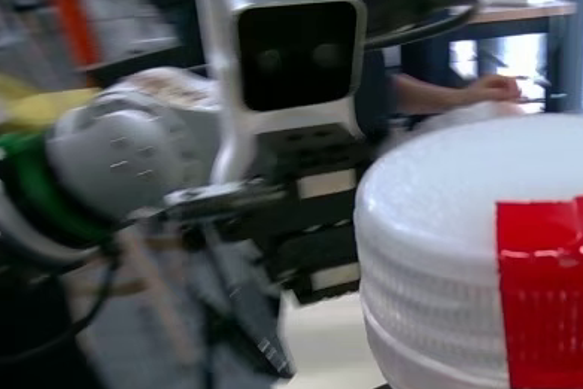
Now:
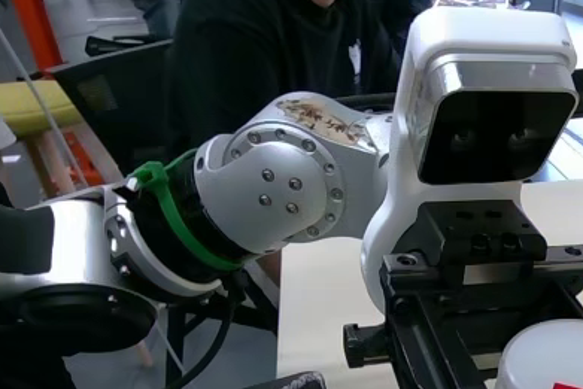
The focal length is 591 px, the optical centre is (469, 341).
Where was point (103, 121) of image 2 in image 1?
hidden
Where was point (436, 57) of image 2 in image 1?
out of view
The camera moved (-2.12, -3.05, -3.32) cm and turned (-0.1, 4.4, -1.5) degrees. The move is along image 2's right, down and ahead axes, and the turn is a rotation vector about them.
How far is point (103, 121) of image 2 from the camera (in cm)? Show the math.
Match in image 1: hidden, so can't triangulate
Depth ≈ 106.8 cm
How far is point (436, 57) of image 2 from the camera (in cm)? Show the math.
Match in image 1: out of view, so can't triangulate
Depth ≈ 15.3 cm
